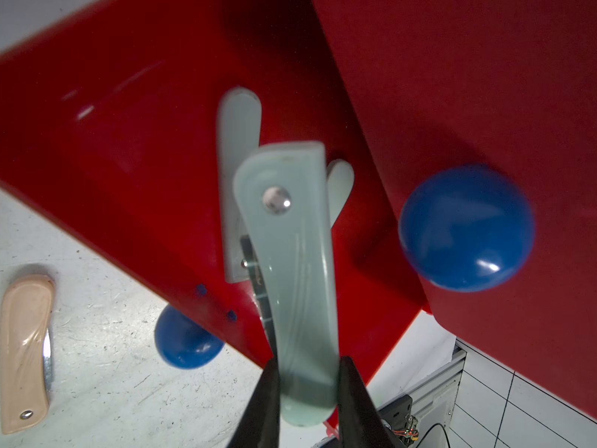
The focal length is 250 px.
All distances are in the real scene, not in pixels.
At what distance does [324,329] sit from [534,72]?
7.4 cm

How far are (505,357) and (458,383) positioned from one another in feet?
1.935

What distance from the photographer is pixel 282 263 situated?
0.231 ft

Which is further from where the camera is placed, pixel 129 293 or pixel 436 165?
pixel 129 293

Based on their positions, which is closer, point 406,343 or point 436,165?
point 436,165

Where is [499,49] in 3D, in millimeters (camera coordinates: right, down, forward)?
(37, -30, 47)

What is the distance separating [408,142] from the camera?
7.5 centimetres

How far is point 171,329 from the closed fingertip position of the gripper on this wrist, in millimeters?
57

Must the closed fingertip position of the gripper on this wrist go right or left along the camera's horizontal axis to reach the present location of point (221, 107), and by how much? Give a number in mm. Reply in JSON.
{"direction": "left", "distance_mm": 38}

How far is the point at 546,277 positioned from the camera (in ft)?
0.227

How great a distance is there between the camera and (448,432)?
585 mm

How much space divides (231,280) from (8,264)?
0.447 feet

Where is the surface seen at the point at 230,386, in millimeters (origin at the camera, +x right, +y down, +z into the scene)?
(-69, 156, 256)

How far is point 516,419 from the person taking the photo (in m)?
0.474

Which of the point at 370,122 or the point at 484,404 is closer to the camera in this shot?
the point at 370,122

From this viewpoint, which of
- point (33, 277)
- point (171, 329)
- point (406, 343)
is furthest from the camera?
point (406, 343)

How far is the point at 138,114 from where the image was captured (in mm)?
118

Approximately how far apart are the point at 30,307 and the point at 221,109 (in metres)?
0.165

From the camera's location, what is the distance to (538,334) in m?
0.085

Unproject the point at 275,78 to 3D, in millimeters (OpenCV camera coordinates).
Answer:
(-12, -74, 137)

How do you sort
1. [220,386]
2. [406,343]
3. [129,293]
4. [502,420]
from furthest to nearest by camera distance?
[502,420]
[406,343]
[220,386]
[129,293]

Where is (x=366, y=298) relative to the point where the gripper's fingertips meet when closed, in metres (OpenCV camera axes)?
(0.050, 0.000, 0.087)

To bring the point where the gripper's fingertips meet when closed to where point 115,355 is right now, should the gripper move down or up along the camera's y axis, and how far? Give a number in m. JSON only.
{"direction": "down", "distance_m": 0.045}

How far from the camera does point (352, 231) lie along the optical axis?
7.54 inches

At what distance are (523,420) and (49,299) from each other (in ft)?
2.364

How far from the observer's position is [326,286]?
0.241 ft
